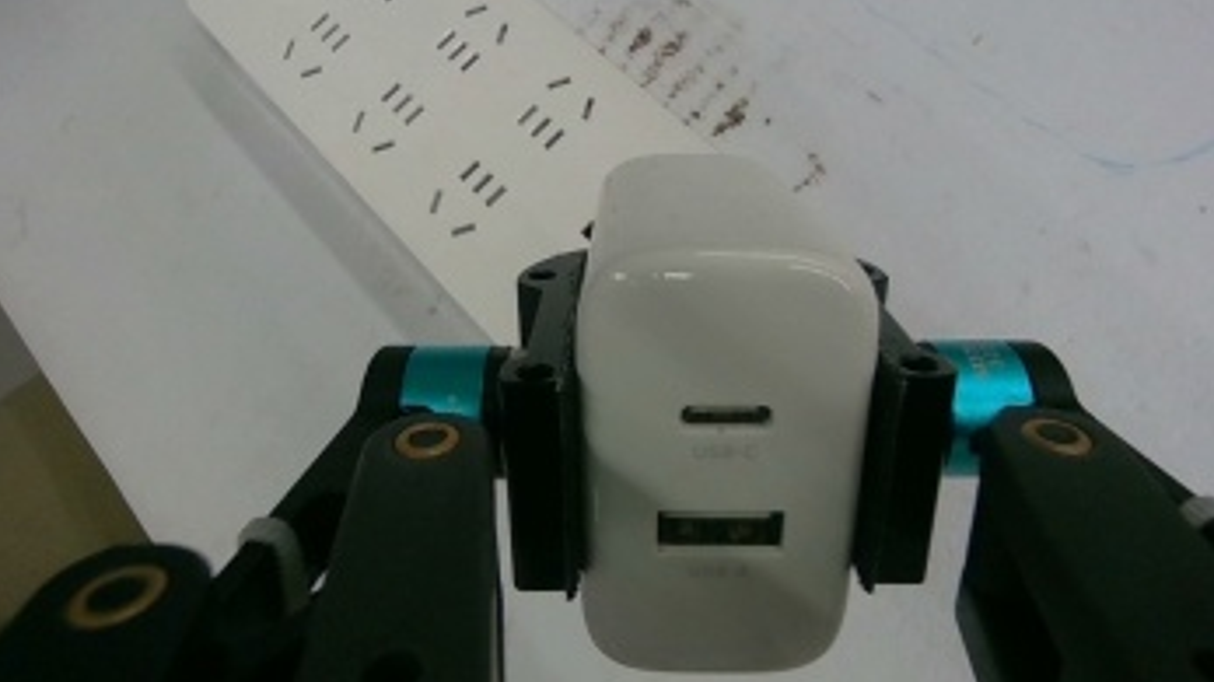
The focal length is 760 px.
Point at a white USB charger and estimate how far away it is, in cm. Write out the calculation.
Location: (722, 358)
Endpoints: (586, 412), (865, 412)
Size in the image = 865 - 586 = 279 px
Physical size ~ 2.9 cm
Distance from the camera = focal length * physical size / size in the image = 760 * 2.9 / 279 = 7.9 cm
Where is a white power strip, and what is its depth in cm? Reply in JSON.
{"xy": [400, 75], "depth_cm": 25.2}
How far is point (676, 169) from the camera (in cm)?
10.2
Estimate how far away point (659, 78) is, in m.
0.266
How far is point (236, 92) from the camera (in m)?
0.296
